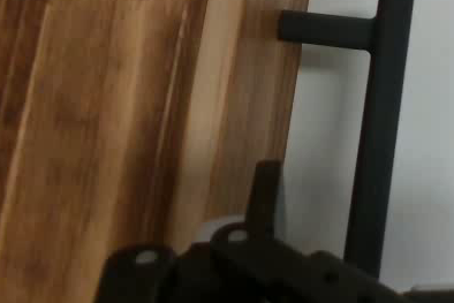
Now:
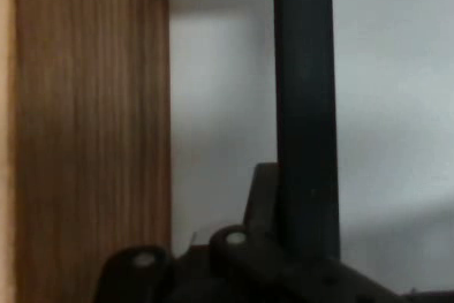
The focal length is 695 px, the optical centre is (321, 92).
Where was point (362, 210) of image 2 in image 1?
out of view
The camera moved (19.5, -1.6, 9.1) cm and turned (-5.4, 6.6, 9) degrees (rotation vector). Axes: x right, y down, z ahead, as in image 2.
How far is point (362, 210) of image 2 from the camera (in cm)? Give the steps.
Match in image 1: out of view, so can't triangulate
Depth by eye ≈ 22.6 cm
